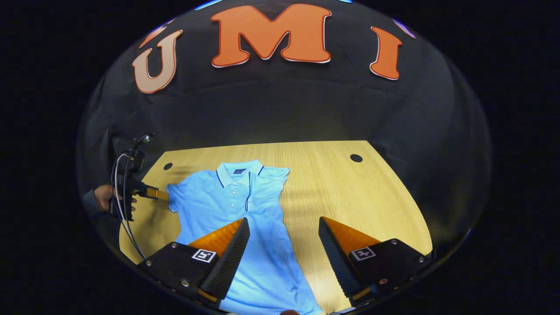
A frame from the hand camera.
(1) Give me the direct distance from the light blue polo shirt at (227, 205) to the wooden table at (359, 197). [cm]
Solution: 36.7cm
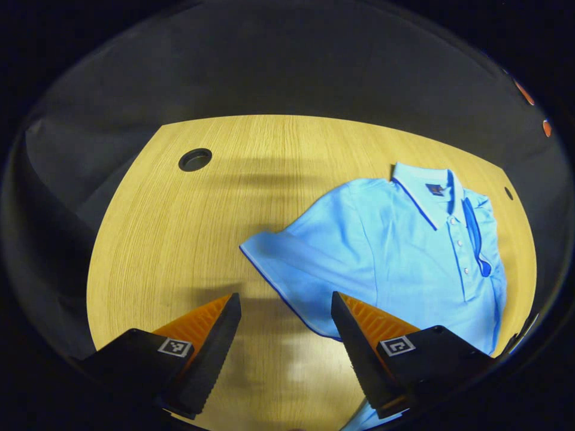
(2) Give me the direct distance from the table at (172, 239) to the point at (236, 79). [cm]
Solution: 29.1cm
